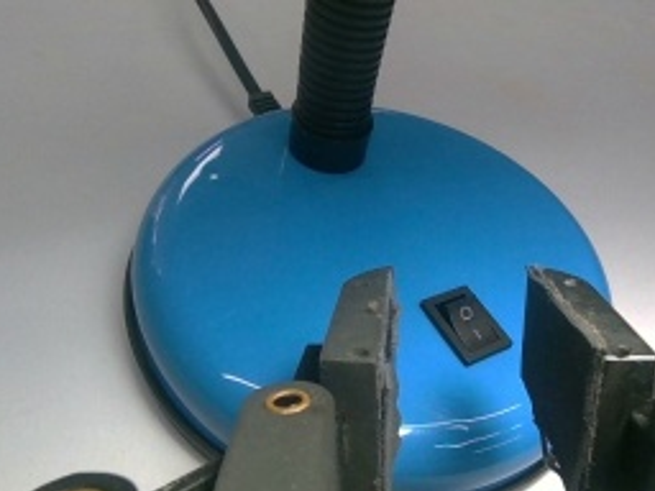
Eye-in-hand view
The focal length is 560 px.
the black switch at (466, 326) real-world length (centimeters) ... 2
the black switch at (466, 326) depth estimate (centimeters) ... 14
